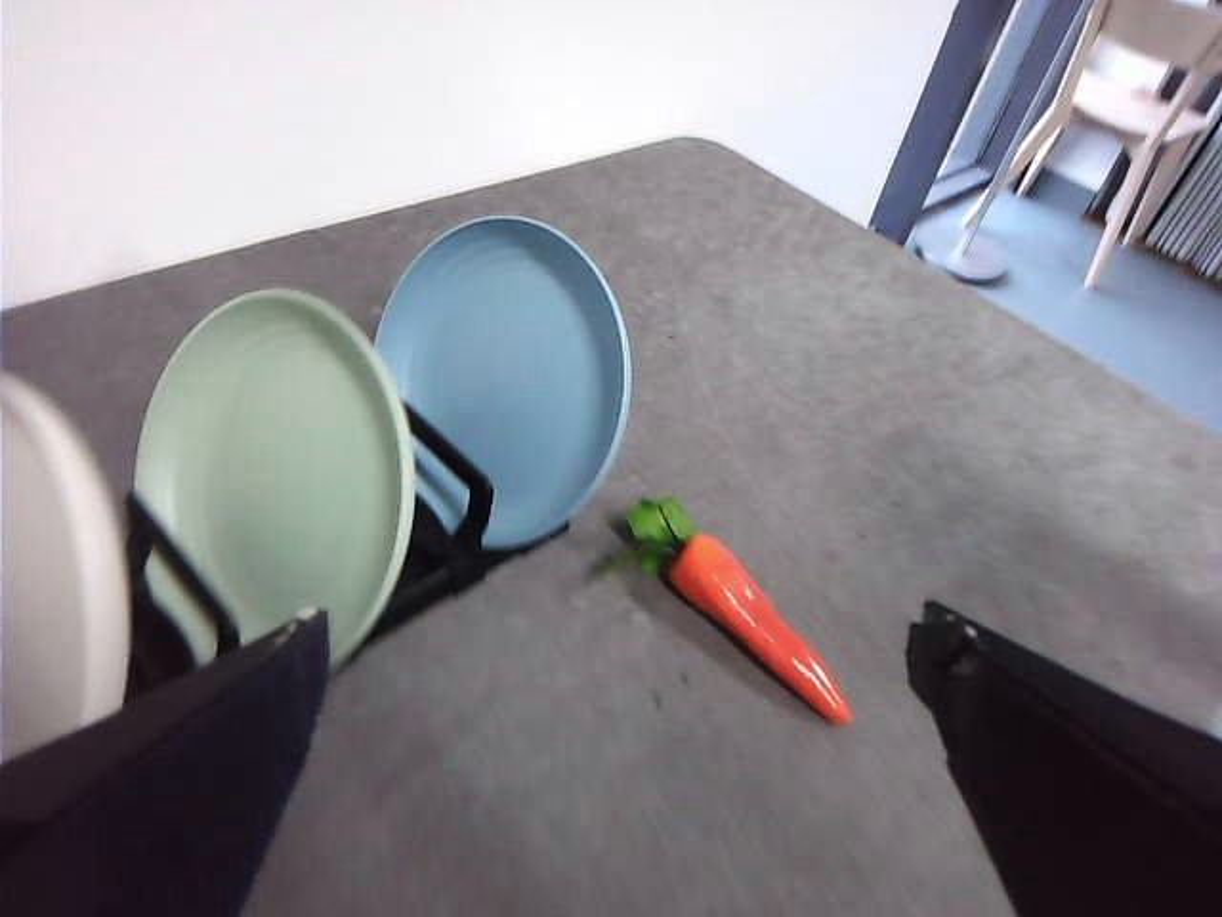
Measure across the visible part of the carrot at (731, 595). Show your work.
Real span ≈ 15.3 cm
Edges: (629, 519), (825, 664)
Apparent span = √((825 - 629)² + (664 - 519)²) = 244 px
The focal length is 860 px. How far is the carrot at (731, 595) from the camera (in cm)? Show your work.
Depth = focal length × real span / apparent span = 860 × 15.3 / 244 = 53.9 cm
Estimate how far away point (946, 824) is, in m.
0.489
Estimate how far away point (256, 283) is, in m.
0.727
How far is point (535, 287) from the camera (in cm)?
54.2
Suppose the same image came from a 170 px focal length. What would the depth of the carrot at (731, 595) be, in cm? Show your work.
Depth = focal length × real span / apparent span = 170 × 15.3 / 244 = 10.7 cm
